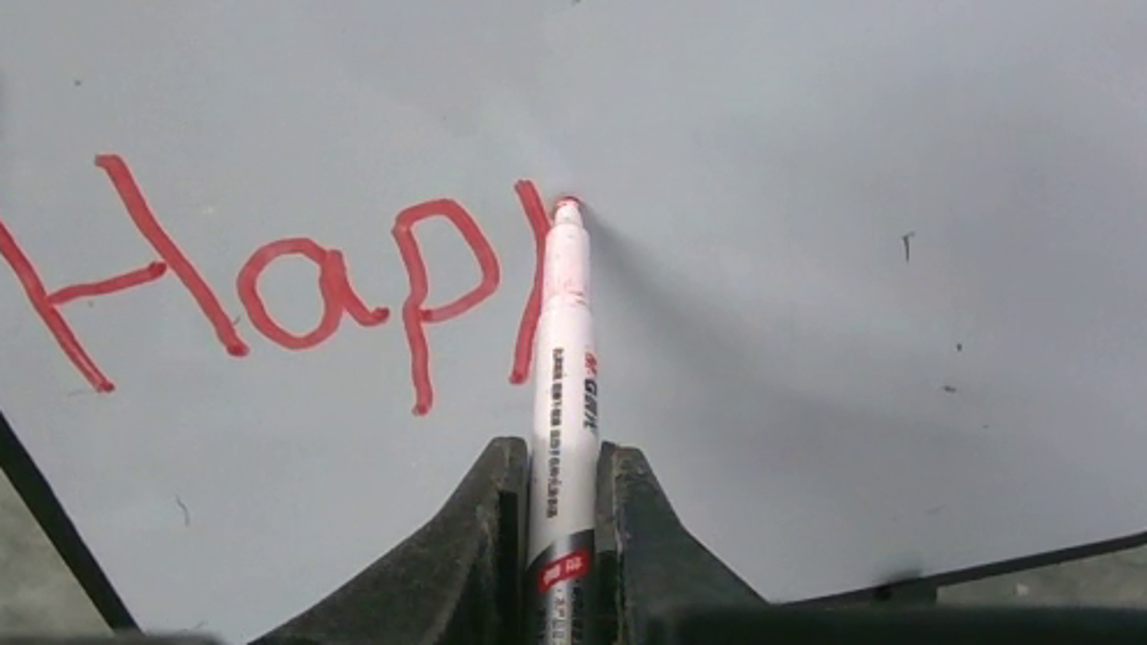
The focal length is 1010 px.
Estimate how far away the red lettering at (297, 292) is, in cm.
20.4
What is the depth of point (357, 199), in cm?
18.4
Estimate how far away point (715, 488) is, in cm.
25.1
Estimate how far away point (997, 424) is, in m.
0.254
